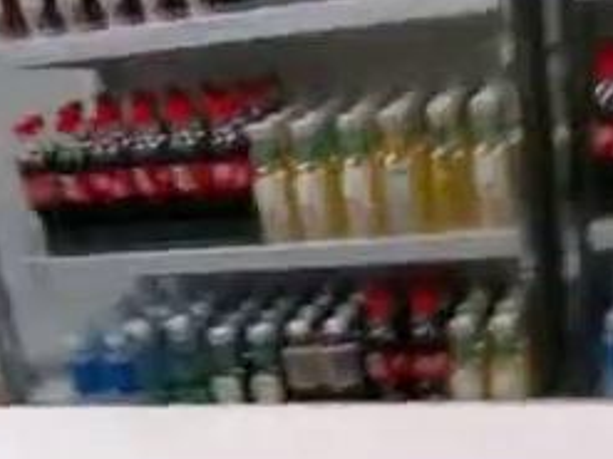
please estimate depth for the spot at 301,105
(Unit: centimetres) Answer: 149.4 centimetres.
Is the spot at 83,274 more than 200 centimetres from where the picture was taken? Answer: No.
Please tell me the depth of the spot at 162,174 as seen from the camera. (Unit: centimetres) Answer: Its depth is about 145.1 centimetres.
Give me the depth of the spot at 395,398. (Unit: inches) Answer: I'd say 54.3 inches.
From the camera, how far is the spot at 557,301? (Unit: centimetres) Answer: It's about 115.7 centimetres away.
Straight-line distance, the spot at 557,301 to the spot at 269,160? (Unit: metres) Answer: That's roughly 0.515 metres.
